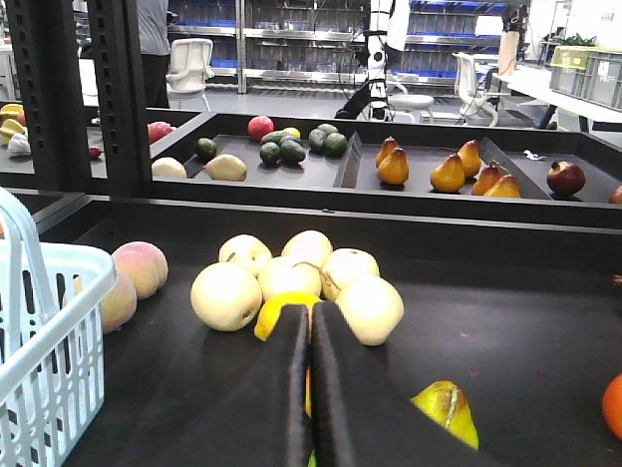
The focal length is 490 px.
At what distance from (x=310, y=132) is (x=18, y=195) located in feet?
2.954

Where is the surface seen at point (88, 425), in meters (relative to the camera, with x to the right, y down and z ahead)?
(-0.200, 0.172, 0.451)

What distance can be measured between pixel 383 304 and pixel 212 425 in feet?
1.670

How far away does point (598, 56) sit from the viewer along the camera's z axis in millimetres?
2118

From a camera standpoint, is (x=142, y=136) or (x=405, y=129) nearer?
(x=142, y=136)

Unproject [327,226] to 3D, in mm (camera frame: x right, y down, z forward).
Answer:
(26, -12, 806)

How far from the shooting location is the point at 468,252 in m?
0.808

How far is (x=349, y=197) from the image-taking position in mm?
897

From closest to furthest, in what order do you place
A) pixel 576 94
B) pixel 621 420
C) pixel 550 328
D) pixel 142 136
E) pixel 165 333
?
1. pixel 621 420
2. pixel 165 333
3. pixel 550 328
4. pixel 142 136
5. pixel 576 94

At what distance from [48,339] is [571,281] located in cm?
72.1

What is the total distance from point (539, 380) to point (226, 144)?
111.8 cm

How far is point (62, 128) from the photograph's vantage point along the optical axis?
0.842 meters

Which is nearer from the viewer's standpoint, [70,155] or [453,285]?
[453,285]

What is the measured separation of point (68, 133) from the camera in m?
0.850

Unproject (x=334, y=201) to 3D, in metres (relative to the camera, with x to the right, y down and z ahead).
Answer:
(0.042, -0.059, 0.901)

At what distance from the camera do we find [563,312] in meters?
0.685

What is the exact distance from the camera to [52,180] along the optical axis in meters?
0.854

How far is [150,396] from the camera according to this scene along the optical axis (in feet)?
1.649

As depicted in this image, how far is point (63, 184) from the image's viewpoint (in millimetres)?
867

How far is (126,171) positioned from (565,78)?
2.300 m

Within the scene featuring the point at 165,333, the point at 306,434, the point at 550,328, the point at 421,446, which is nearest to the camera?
the point at 421,446

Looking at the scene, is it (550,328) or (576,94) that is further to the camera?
(576,94)

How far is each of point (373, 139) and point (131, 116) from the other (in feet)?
2.923
